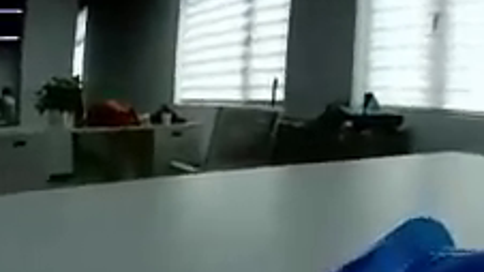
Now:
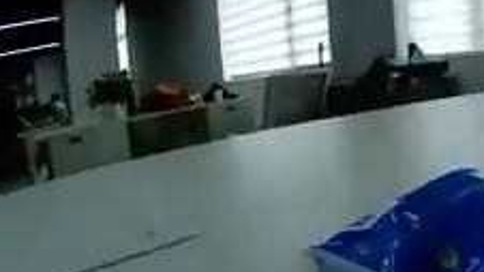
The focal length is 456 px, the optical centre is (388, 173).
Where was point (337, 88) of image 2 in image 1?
[287, 128]
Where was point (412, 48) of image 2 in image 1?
[368, 97]
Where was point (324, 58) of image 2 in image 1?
[277, 96]
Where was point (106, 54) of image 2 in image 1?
[61, 57]
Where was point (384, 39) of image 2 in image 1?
[340, 85]
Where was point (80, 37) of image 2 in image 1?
[39, 35]
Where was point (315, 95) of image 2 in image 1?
[264, 132]
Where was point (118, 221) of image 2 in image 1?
out of view
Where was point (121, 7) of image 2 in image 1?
[83, 11]
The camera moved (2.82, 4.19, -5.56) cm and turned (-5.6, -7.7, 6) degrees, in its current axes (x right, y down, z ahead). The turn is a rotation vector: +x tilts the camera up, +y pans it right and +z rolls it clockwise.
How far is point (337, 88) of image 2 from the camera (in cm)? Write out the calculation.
In image 1: (287, 128)
Lens distortion: small
Without the rotation = (287, 128) rotated by (5.6, 7.7, -6) degrees = (342, 91)
Parallax in x = 342 - 337 = 5 px, too small to triangulate
Depth by eye ≈ 266.8 cm
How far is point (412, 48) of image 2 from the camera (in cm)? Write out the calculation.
In image 1: (368, 97)
Lens distortion: small
Without the rotation = (368, 97) rotated by (5.6, 7.7, -6) degrees = (419, 49)
Parallax in x = 419 - 412 = 7 px, too small to triangulate
Depth by eye ≈ 227.7 cm
